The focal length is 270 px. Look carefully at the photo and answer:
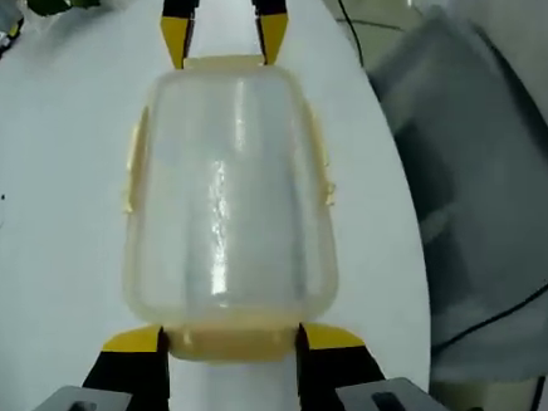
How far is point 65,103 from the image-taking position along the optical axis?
0.324 meters

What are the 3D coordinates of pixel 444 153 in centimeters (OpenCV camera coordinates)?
(23.1, -6.6, 30.0)

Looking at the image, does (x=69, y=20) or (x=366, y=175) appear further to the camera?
(x=69, y=20)

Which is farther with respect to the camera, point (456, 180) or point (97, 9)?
point (97, 9)

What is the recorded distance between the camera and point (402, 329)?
24.2 cm

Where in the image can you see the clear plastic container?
(226, 214)

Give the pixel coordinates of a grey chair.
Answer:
(488,189)

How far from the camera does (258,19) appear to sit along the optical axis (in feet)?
0.526

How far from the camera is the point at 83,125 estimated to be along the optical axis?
30.9 cm

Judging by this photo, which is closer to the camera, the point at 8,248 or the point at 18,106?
the point at 8,248

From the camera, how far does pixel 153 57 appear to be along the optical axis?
0.365 meters

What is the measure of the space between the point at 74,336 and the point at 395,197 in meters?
0.404

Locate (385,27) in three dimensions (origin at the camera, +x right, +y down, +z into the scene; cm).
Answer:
(107.0, -155.7, 184.5)

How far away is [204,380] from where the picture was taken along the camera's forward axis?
21.1cm

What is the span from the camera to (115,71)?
0.352 metres

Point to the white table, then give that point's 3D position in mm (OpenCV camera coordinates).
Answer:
(23, 252), at (-329, 66, 233)

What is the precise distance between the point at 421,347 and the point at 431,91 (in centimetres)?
32.4

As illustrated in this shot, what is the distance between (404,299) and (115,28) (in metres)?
0.701

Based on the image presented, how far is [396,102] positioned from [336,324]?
0.318 meters

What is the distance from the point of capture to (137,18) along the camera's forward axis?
422 mm
